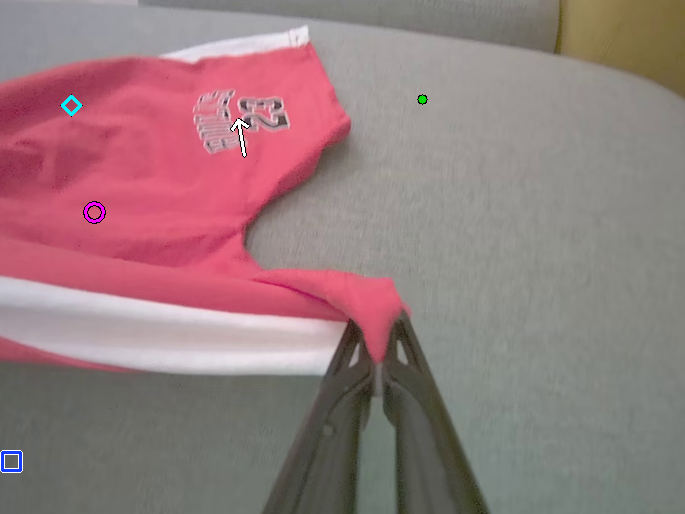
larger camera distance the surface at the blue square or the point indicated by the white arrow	The point indicated by the white arrow
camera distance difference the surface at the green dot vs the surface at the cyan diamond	5.5 cm
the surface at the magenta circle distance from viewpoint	23.7 cm
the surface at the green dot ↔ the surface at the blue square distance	37.4 cm
